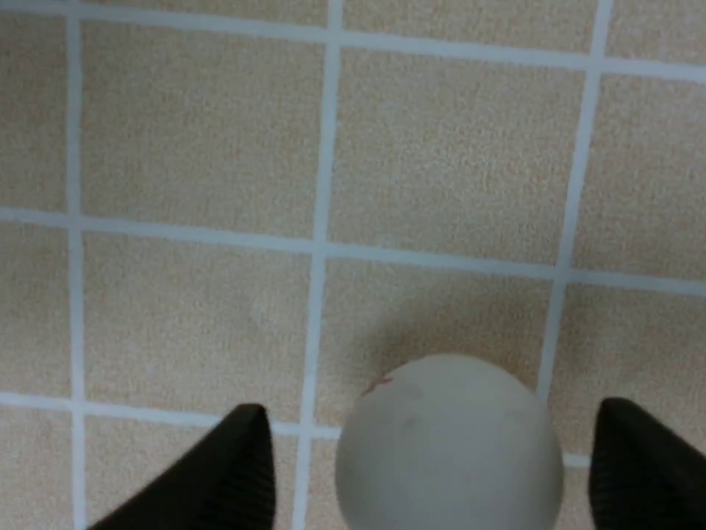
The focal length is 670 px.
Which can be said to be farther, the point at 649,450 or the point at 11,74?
the point at 11,74

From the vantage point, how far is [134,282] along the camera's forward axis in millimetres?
138

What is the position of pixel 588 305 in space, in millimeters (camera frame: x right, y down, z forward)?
(47, 8, 129)

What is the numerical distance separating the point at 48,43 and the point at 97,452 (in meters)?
0.082

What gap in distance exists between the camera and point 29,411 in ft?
0.479

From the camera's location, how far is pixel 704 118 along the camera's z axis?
0.120 metres

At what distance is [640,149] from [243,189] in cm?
7.6

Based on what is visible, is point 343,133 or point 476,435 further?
point 343,133

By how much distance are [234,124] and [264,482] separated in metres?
0.065

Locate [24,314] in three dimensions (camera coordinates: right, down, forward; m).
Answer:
(-0.066, 0.010, 0.141)

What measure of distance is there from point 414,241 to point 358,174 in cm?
1.7

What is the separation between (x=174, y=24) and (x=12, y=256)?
0.056m

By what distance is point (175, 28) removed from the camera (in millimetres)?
126

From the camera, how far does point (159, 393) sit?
0.467ft

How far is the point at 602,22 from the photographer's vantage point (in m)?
0.118

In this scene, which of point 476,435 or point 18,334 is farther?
point 18,334

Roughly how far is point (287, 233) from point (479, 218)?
0.038 metres

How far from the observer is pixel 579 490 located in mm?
138

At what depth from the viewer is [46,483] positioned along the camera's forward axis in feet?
0.491

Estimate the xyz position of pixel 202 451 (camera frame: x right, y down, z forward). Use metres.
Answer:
(-0.022, 0.027, 0.098)

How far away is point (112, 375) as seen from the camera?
14.2 centimetres
